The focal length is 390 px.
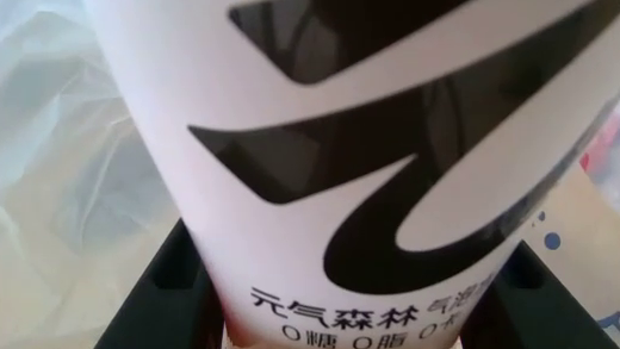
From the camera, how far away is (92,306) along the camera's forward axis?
149 millimetres

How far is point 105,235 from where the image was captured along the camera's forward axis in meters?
0.160

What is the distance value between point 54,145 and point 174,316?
9.6 cm

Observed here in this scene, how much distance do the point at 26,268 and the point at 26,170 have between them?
35 mm

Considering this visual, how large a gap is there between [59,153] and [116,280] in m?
0.056

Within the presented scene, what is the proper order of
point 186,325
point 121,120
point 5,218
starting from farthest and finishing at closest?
point 121,120 → point 5,218 → point 186,325

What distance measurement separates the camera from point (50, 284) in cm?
14.1

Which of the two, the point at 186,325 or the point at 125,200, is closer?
the point at 186,325

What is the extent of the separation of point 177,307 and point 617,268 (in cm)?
15.6

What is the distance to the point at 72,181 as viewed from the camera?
0.147 m

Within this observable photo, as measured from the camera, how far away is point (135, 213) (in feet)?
0.556

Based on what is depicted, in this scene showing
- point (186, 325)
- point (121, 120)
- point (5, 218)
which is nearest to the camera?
point (186, 325)

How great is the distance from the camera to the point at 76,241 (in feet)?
0.497

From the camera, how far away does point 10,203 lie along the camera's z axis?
0.420ft

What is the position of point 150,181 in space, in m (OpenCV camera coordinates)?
(-0.072, 0.003, 0.175)

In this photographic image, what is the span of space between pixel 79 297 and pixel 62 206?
36 millimetres

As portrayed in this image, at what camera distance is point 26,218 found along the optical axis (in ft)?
0.441

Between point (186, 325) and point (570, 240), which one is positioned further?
point (570, 240)

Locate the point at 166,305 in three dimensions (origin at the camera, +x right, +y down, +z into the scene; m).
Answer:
(-0.028, 0.026, 0.075)

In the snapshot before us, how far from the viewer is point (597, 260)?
15.1 centimetres

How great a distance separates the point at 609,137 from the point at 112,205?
0.647 feet

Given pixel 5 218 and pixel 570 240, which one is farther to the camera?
pixel 570 240

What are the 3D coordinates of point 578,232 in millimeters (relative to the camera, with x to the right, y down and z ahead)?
(110, 24, 159)
